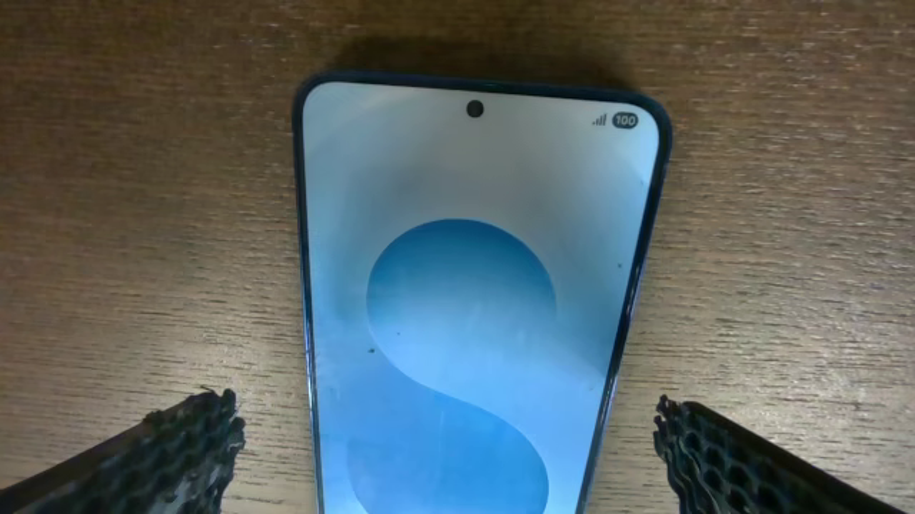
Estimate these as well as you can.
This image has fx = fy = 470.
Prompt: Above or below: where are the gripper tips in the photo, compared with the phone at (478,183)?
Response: below

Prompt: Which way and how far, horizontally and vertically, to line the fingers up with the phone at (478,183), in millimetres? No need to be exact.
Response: right by 5, up by 43

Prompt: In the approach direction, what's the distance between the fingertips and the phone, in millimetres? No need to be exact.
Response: 25

